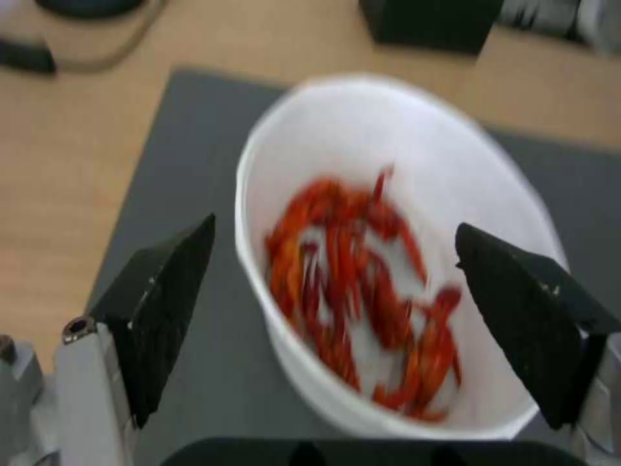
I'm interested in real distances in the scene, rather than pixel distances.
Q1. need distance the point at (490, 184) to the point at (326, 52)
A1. 30.1 cm

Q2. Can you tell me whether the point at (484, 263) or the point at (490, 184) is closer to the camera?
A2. the point at (484, 263)

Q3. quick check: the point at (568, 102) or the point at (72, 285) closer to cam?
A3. the point at (72, 285)

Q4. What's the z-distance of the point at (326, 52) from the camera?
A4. 47.6 cm

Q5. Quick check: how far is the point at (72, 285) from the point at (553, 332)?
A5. 30.8 cm

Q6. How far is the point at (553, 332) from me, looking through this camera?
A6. 8.0 cm

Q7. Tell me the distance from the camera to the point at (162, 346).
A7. 9.1 cm

